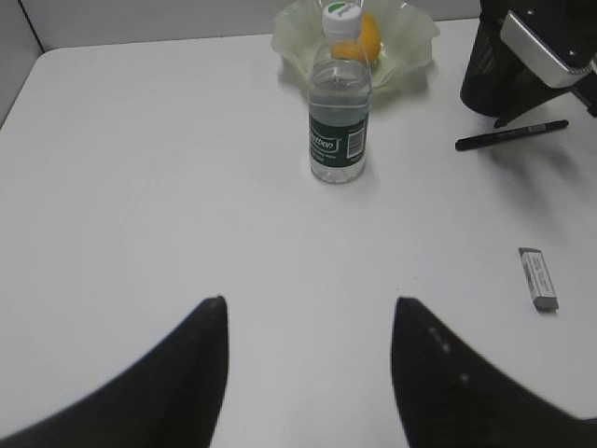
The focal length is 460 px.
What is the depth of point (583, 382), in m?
0.341
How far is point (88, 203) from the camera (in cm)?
46.9
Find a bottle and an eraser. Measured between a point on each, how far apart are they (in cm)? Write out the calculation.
Bottle: at (340, 75), depth ≈ 39.7 cm
Eraser: at (542, 289), depth ≈ 38.3 cm
Difference across the image ≈ 24.6 cm
Depth difference = 39.7 − 38.3 = 1.4 cm
Total distance = √(difference across the image² + depth difference²) = √(24.6² + 1.4²) = 24.6 cm
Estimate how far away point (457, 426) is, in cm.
7.4
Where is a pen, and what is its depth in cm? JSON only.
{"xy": [476, 142], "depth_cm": 50.9}
